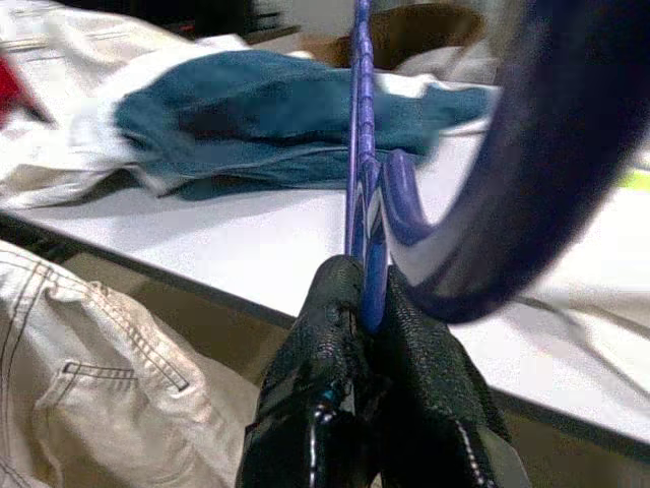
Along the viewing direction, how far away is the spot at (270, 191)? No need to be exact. The depth is 0.43 meters.
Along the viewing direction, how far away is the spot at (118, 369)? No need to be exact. The depth is 0.30 meters.
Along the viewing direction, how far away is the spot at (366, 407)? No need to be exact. The depth is 0.06 meters.
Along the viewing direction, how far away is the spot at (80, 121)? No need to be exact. The depth is 0.41 meters.
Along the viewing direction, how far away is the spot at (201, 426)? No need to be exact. The depth is 0.32 meters.
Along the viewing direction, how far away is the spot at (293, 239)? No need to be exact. The depth is 0.36 meters.
